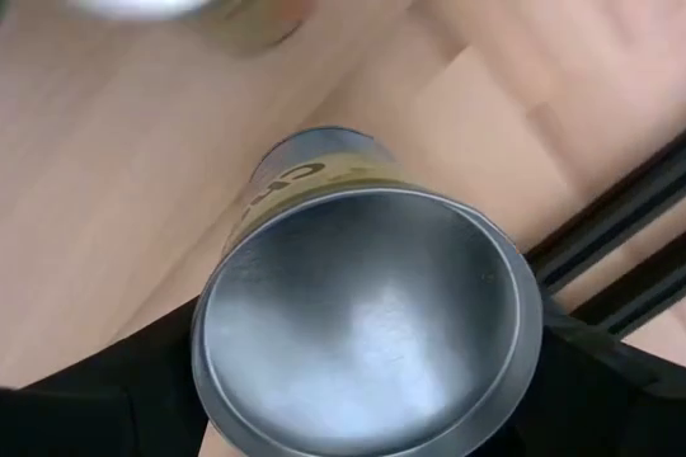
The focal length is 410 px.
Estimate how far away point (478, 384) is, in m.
0.082
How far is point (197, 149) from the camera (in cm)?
17.9
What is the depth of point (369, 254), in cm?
7.6
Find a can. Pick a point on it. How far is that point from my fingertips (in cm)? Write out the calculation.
Where the fingertips would meet: at (359, 300), depth ≈ 10.9 cm
Can: at (369, 315), depth ≈ 7.9 cm
Forward = object depth - fingertip depth = 7.9 - 10.9 = -3.0 cm
Right of the fingertips ≈ -0.1 cm
Down from the fingertips ≈ -0.2 cm
Total distance = √(forward² + right² + down²) = √((-3.0)² + (-0.1)² + (-0.2)²) = 3.0 cm
